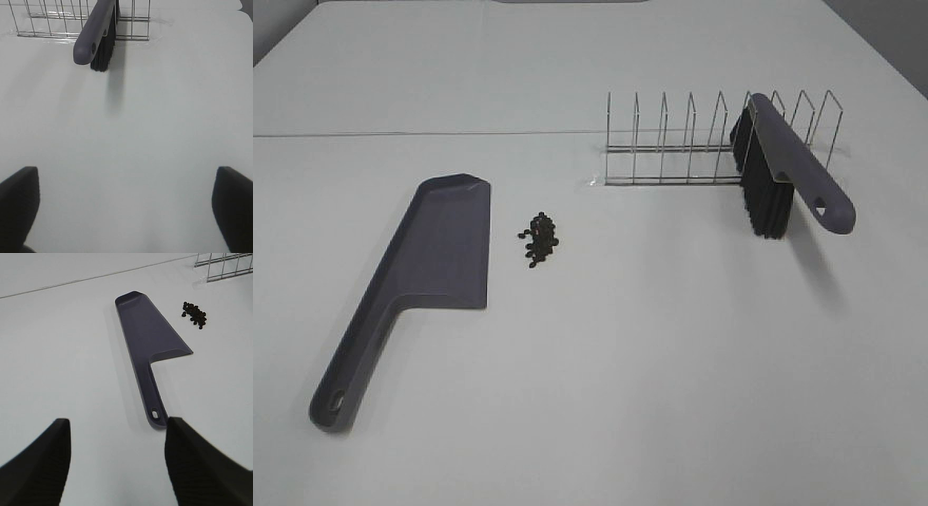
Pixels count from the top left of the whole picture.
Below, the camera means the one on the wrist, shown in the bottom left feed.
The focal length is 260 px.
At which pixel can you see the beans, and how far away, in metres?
(194, 314), 0.565 metres

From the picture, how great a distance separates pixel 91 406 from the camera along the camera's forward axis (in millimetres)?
438

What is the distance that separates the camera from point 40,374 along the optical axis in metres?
0.492

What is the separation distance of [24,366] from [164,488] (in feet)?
1.112

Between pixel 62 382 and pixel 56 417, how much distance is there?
0.072 meters

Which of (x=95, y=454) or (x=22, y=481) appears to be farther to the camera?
(x=95, y=454)

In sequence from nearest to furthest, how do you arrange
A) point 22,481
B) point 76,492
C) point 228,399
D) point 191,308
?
point 22,481 → point 76,492 → point 228,399 → point 191,308

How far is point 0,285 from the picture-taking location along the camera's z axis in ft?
2.319

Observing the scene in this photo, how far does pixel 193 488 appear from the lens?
8.9cm

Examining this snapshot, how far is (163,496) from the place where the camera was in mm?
346

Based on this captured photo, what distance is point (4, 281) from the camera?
0.718 metres

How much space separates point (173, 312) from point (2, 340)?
0.383 meters

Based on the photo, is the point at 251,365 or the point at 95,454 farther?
the point at 251,365

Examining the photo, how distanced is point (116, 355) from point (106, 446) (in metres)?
0.188

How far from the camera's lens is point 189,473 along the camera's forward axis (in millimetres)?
93

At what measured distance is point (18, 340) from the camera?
1.833ft

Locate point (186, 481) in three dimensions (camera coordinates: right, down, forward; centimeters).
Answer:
(2.1, 3.6, 9.6)

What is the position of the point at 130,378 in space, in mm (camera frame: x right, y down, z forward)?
(8, -1, 470)
